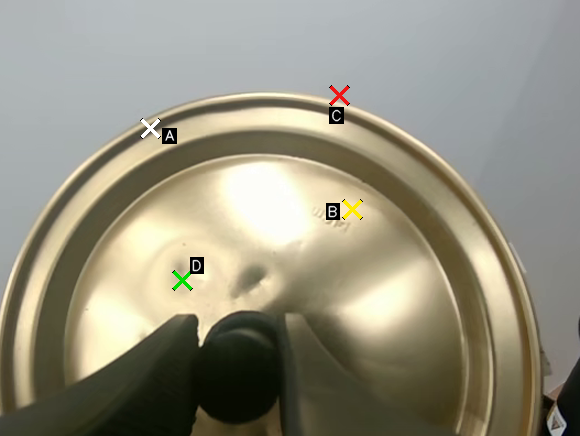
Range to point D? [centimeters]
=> 14.9 cm
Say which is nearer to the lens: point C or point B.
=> point B
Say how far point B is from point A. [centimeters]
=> 7.5 cm
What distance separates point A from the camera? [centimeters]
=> 14.7 cm
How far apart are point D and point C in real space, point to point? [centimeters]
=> 38.1 cm
